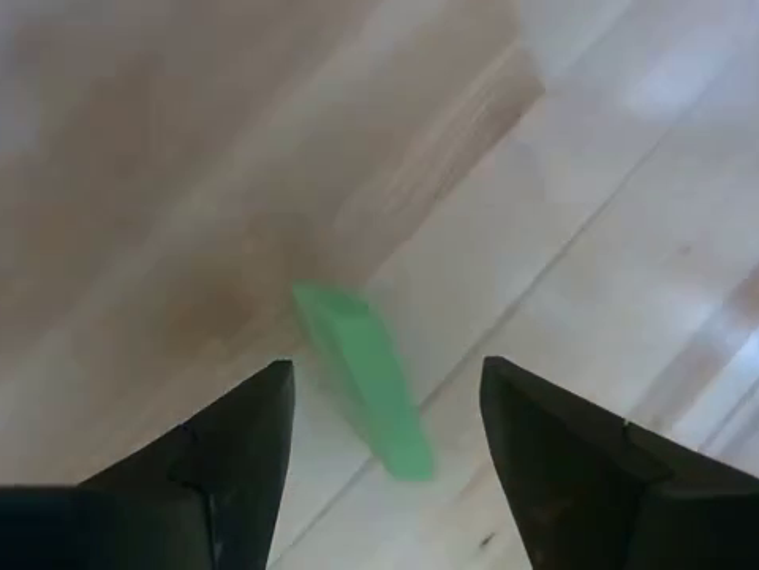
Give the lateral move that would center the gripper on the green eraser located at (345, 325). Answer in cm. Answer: left by 1.0
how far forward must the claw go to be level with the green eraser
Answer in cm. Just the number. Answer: 2.1
